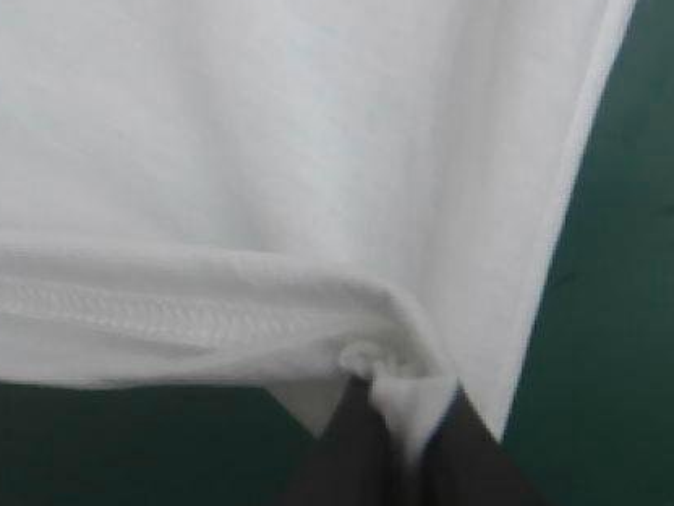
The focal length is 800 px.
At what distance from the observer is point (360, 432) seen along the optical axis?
0.326 ft

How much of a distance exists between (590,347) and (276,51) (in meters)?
0.114

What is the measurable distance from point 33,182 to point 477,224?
0.120 meters

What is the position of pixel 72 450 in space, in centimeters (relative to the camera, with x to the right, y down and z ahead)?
(-7.7, 5.8, 24.5)

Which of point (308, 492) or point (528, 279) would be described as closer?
point (308, 492)

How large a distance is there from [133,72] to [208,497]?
0.403 feet

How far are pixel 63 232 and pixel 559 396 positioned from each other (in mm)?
141

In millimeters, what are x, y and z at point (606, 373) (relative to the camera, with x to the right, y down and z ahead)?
(73, 33, 213)

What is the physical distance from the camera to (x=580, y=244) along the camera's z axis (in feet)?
0.680

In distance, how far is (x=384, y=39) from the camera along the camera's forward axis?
0.205 m

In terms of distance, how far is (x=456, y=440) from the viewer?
9.6 cm

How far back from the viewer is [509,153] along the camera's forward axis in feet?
0.652

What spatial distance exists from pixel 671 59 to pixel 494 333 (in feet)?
0.271

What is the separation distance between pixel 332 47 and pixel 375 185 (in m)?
0.037

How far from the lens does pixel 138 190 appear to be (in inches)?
8.63

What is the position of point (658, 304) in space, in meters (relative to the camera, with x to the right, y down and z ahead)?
(0.085, 0.013, 0.207)

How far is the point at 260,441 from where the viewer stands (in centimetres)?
23.4

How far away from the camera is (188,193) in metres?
0.217

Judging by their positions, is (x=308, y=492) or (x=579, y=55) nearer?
(x=308, y=492)

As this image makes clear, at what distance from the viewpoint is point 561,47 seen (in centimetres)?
19.2

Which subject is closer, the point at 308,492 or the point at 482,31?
the point at 308,492
